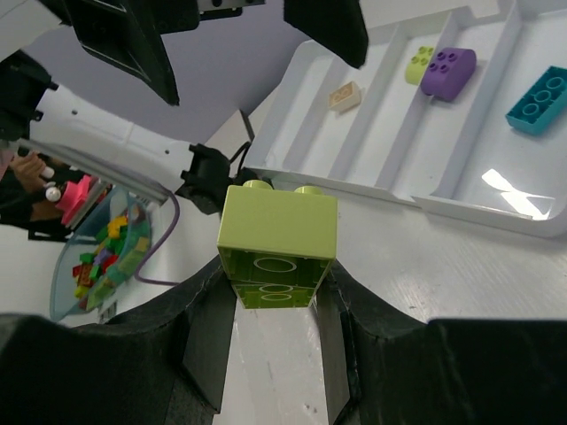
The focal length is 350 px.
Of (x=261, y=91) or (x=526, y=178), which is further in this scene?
(x=261, y=91)

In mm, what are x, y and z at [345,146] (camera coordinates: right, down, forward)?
(79, -91, 494)

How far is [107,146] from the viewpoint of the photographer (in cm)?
44.8

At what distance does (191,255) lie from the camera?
70.5 cm

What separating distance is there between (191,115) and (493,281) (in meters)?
0.687

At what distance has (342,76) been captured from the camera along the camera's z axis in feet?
1.958

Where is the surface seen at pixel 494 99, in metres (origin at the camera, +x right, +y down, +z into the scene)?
(0.235, -0.128, 0.395)

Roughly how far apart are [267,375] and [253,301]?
1.165ft

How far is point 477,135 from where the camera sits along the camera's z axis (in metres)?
0.391

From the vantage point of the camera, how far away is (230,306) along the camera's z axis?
0.125 m

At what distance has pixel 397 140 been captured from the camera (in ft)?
1.423

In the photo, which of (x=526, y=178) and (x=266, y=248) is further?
(x=526, y=178)

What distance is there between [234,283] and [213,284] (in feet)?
0.080

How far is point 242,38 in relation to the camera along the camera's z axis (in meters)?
0.707

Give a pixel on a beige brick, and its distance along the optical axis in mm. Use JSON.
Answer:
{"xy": [345, 95], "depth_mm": 541}

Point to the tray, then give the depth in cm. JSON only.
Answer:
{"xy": [478, 208], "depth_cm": 32.2}

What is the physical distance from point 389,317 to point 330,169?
1.529ft

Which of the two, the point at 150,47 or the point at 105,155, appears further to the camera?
the point at 105,155

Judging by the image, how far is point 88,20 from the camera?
0.498ft
